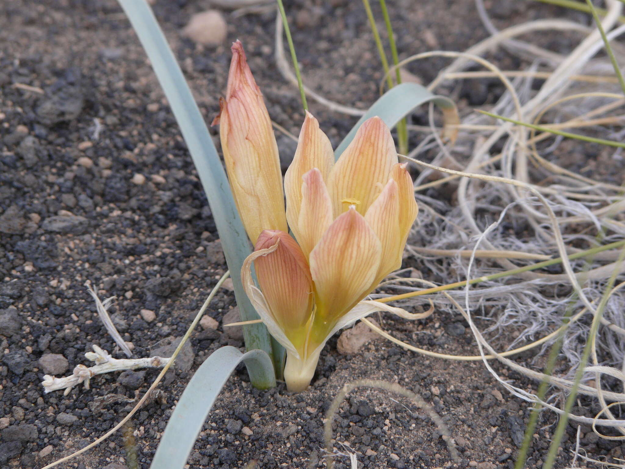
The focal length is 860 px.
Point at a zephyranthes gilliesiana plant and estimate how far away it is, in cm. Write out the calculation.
Pixel: (318, 219)
Endpoints: (238, 41), (308, 384)
Apparent span = sqrt((308 - 238)**2 + (384 - 41)**2) = 350 px
Physical span ~ 6.3 cm
Depth = focal length * physical span / apparent span = 860 * 6.3 / 350 = 15.5 cm
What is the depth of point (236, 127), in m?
0.16
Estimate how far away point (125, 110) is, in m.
0.23
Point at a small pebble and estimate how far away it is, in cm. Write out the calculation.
Pixel: (207, 28)
Endpoints: (182, 29), (227, 27)
Apparent span = sqrt((227 - 182)**2 + (29 - 27)**2) = 45 px
Physical span ~ 1.4 cm
Depth = focal length * physical span / apparent span = 860 * 1.4 / 45 = 26.8 cm
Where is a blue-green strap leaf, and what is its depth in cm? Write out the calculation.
Pixel: (403, 107)
Endpoints: (337, 148), (453, 102)
Apparent span = sqrt((453 - 337)**2 + (148 - 102)**2) = 125 px
Physical span ~ 2.7 cm
Depth = focal length * physical span / apparent span = 860 * 2.7 / 125 = 18.6 cm
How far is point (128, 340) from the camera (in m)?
0.19
